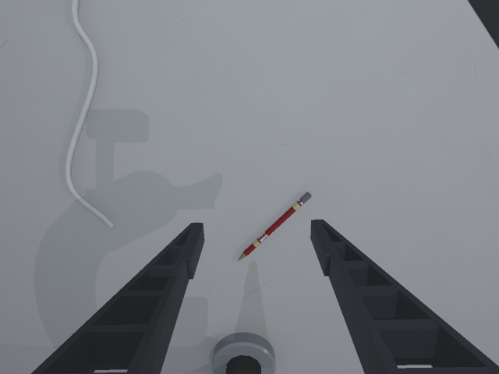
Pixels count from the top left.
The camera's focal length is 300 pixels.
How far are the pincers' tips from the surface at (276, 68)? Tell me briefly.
About 8.4 inches straight-line.
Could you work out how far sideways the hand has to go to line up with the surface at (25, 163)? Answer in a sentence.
My estimate is 10.3 inches left.
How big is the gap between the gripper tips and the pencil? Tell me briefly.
Estimated at 8.4 inches.
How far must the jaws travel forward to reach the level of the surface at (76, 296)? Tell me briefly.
Approximately 7.8 inches.
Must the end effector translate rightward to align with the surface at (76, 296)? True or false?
false
